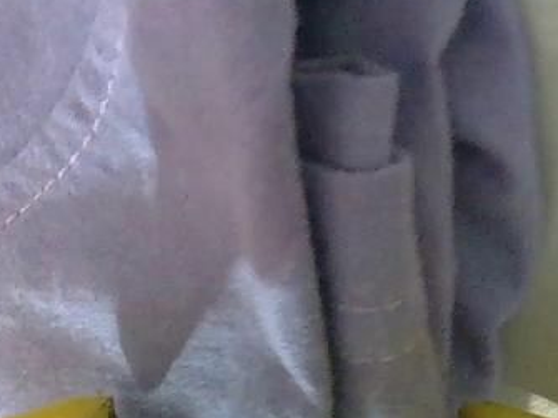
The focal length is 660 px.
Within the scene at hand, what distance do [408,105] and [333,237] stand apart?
0.019 meters

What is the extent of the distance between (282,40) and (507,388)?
65 mm

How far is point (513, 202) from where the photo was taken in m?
0.085

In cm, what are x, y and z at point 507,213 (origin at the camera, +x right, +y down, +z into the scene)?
(3.0, 0.1, 8.6)

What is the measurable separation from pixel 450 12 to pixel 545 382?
56mm

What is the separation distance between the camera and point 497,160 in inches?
3.28

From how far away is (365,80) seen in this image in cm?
7.1

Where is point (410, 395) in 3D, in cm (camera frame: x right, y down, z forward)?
(1.6, 2.3, 8.1)

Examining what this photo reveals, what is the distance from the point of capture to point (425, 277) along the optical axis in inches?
3.28

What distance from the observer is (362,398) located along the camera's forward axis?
0.081m

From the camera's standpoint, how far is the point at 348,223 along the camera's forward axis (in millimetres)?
74

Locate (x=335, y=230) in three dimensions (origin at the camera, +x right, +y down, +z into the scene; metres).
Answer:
(0.006, 0.002, 0.075)

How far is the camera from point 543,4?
0.259 feet

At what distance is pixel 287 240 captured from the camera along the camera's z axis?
7.5cm

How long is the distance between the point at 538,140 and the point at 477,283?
2.1 centimetres

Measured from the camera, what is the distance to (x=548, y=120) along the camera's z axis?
0.274 feet
